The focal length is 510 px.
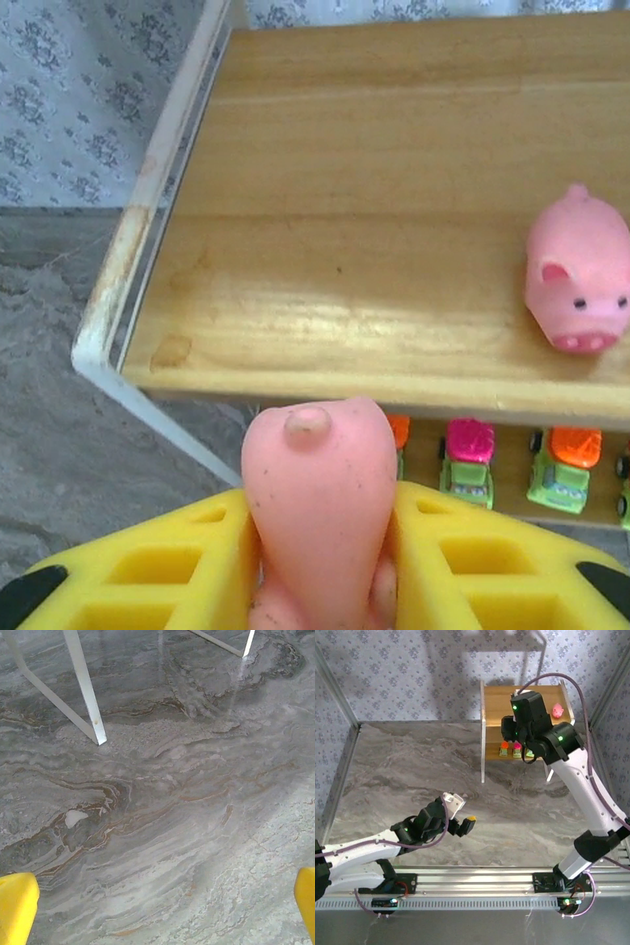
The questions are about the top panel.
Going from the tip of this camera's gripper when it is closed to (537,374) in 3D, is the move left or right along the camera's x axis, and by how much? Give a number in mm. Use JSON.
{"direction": "right", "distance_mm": 66}

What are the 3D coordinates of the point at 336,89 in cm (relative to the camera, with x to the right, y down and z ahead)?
(1.0, -10.2, 23.2)

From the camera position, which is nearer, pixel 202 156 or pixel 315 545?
pixel 315 545

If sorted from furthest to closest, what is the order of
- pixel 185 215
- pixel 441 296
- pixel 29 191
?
pixel 29 191, pixel 185 215, pixel 441 296

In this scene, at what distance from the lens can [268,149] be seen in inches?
8.58

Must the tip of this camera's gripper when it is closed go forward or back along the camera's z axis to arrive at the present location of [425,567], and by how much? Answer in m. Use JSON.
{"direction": "back", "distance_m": 0.030}

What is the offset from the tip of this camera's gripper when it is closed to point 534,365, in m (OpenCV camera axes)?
(0.066, -0.020, 0.063)

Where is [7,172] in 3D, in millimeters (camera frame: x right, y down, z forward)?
(-395, -183, 653)

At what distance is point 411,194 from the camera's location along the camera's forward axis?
0.196 m

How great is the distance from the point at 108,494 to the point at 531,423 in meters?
0.452

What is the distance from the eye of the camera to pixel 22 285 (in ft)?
2.091

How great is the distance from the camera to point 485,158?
0.200 meters

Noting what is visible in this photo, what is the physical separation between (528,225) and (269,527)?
0.147 m

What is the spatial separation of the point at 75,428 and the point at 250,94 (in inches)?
16.87

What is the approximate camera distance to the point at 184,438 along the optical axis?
212 millimetres

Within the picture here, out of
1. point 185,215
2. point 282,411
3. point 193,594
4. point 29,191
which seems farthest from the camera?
point 29,191

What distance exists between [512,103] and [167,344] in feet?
0.557

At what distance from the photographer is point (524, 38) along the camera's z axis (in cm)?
23.3

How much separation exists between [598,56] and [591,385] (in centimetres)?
15.6

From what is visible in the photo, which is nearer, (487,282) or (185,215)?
(487,282)

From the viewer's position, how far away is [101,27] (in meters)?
0.465

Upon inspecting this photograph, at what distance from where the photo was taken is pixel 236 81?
24.5 centimetres

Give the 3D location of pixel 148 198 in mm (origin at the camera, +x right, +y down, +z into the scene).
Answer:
(-58, -40, 177)

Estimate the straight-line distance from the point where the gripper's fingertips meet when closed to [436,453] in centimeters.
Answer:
23.9

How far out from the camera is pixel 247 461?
8.4 centimetres

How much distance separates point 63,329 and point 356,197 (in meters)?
0.508

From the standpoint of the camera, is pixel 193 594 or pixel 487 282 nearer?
pixel 193 594
